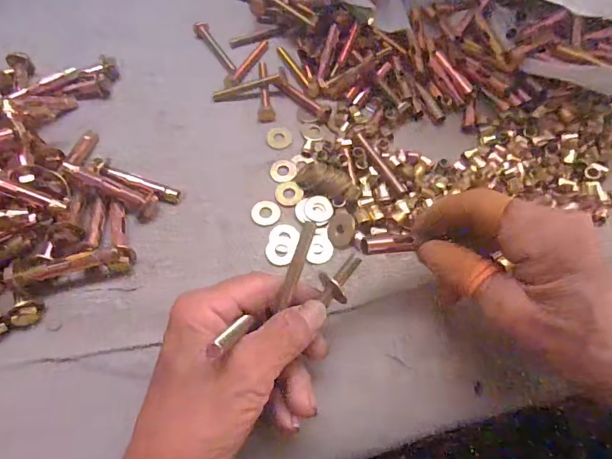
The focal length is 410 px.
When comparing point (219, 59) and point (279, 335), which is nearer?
point (279, 335)

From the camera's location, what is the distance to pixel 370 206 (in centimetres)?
28.4

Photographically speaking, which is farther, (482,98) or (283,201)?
(482,98)

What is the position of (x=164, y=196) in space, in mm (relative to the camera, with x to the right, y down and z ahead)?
(-100, -23, 288)

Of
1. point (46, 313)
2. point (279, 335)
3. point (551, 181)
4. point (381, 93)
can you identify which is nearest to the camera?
point (279, 335)

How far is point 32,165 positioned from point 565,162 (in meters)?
0.37

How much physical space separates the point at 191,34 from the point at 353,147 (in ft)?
0.64

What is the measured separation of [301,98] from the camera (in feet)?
1.11

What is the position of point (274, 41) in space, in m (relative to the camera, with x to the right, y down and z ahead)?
(-0.029, -0.169, 0.372)

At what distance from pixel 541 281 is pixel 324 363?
0.12m

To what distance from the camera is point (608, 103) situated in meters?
0.32

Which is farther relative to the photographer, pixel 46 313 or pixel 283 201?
pixel 283 201

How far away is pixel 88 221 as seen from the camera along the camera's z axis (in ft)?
0.88

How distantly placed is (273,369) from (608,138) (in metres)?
0.30

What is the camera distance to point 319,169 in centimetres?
30.8

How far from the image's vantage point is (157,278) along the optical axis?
266 mm

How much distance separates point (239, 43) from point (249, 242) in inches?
7.70

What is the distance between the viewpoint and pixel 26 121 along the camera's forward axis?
0.927 ft

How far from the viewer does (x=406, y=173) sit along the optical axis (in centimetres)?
29.7

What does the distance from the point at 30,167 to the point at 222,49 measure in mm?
187

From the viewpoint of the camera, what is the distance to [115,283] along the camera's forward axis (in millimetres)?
259

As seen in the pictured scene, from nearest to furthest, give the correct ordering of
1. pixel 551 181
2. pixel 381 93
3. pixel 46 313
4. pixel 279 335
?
pixel 279 335 < pixel 46 313 < pixel 551 181 < pixel 381 93

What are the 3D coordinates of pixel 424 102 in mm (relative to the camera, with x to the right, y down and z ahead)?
(97, -104, 343)
